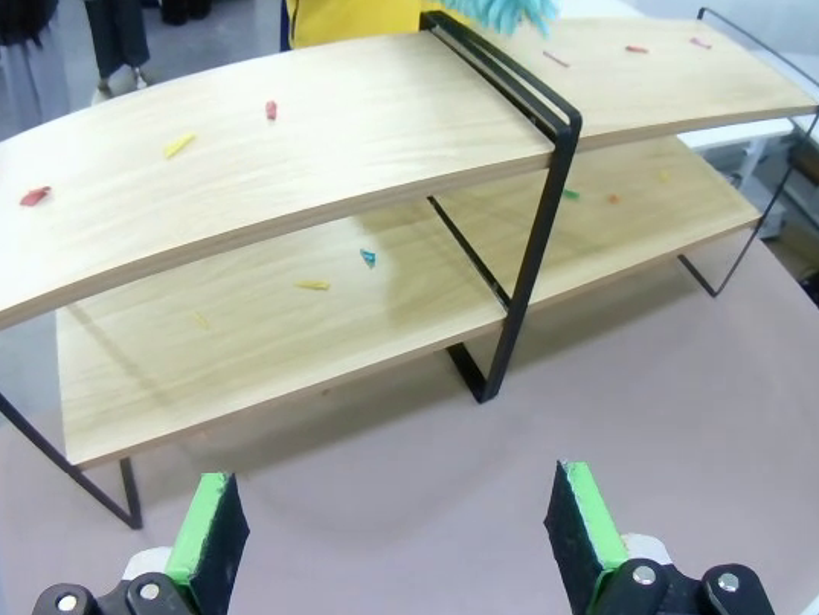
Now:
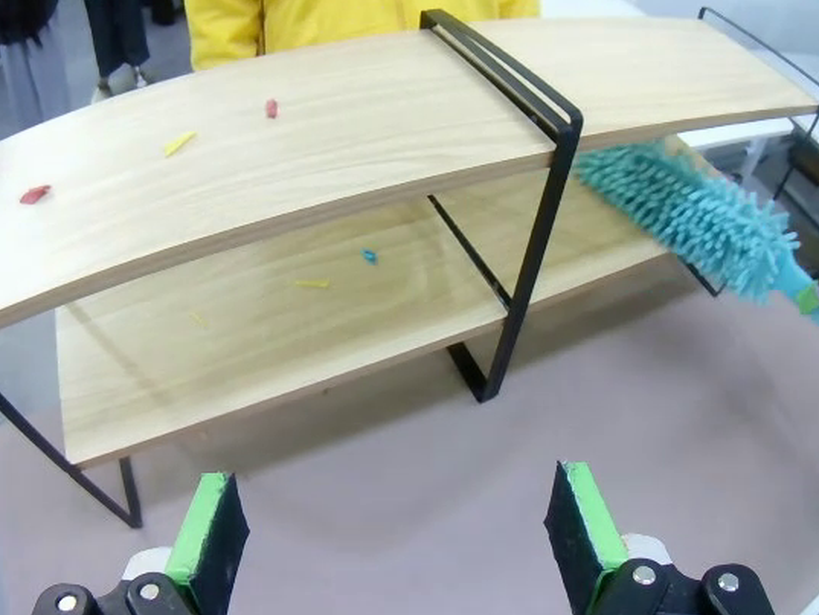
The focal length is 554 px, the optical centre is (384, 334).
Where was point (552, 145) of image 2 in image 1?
[551, 146]
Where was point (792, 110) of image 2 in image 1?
[791, 111]
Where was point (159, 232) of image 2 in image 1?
[160, 233]
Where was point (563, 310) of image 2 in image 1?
[563, 311]
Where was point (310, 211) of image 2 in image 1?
[310, 212]
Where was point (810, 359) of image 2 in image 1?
[810, 359]
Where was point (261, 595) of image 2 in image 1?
[262, 596]
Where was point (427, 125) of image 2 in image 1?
[427, 127]
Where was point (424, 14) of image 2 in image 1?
[423, 15]
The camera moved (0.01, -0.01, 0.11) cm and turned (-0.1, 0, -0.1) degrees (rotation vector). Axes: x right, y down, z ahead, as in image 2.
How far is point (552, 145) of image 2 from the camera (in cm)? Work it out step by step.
Same point in image 1: (551, 146)
Lens distortion: too large to triangulate
Estimated depth ≈ 33.8 cm
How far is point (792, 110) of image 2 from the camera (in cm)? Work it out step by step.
Same point in image 1: (791, 111)
Lens distortion: too large to triangulate
Estimated depth ≈ 42.3 cm
